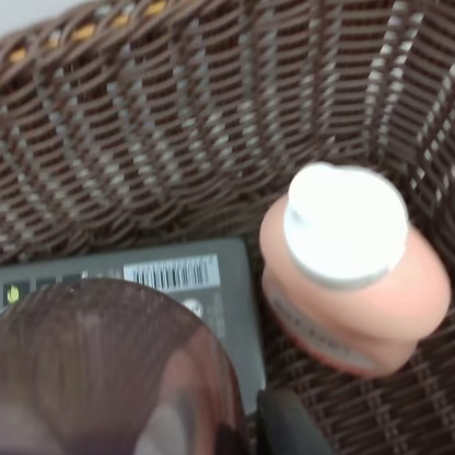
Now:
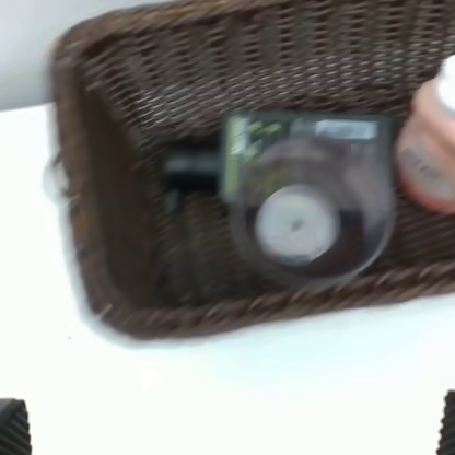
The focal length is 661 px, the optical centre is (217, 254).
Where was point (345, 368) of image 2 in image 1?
out of view
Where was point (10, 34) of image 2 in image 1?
out of view
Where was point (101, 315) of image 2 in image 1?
out of view
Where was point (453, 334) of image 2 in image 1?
out of view
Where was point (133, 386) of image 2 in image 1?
out of view
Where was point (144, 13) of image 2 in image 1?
out of view
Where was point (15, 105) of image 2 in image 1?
out of view
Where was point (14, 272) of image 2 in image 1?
out of view
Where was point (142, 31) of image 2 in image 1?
out of view
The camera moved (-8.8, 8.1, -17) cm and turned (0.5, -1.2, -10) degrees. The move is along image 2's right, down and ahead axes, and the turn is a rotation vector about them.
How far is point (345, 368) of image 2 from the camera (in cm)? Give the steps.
Match in image 1: out of view, so can't triangulate
Estimated depth ≈ 40.5 cm
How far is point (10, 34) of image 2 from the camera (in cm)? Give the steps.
Match in image 1: out of view, so can't triangulate
Estimated depth ≈ 45.7 cm
